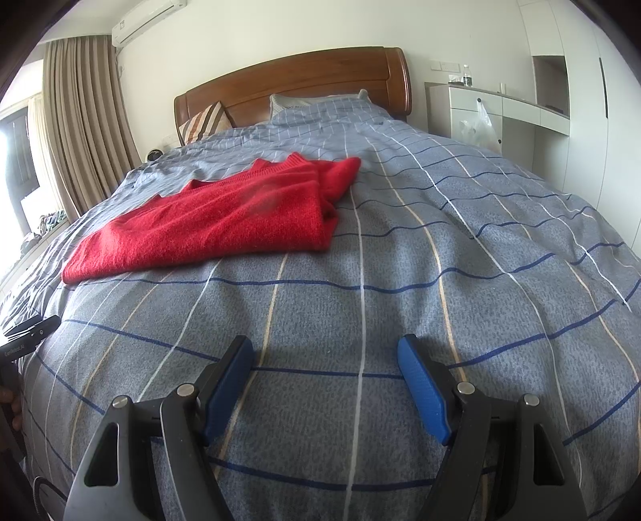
Prompt: Quick one: point (386, 413) or point (463, 202), which is farther out from the camera? Tell me briefly.
Response: Point (463, 202) is farther.

Prompt: Checking: how far is point (230, 104) from my camera right now? In cm, please. Tell me briefly.
Response: Looks like 139.8 cm.

Prompt: Point (274, 110) and point (364, 143): which is further from the camera? Tell me briefly.
Response: Point (274, 110) is more distant.

Prompt: How far does the camera sit from point (158, 108)? In cm, please. Tell me briefly.
Response: Estimated at 144.4 cm.

Prompt: Would point (270, 168) be more than 20 cm from the camera in this shot? Answer yes or no.
Response: Yes.

Prompt: How long would a straight line from point (364, 143) to point (158, 108) be? In cm, please. Tell me briefly.
Response: They're about 221.7 cm apart.

Prompt: Point (230, 104) to point (274, 110), how far? In cm, please. Tell me briefly.
Response: Just about 44.3 cm.

Prompt: Quick check: how far is point (463, 202) from point (270, 168)? In cm, please. Tell me briefly.
Response: I get 25.9 cm.

